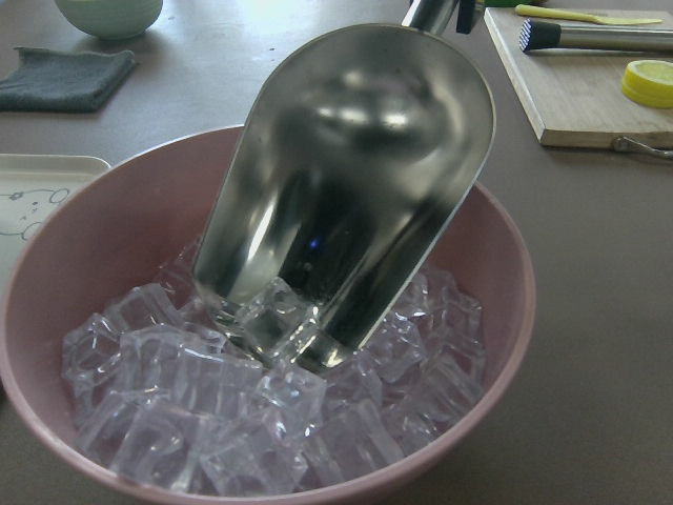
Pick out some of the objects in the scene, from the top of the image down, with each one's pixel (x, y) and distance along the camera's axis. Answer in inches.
metal muddler: [534, 35]; 20.6 in
gray cloth: [44, 80]; 20.2 in
yellow lemon slice: [645, 82]; 17.4 in
wooden cutting board: [570, 98]; 18.1 in
white tray: [32, 186]; 15.2 in
pink bowl: [111, 237]; 9.3 in
clear ice cube: [146, 305]; 8.5 in
clear ice cube: [278, 310]; 7.8 in
clear ice cube: [100, 438]; 6.1 in

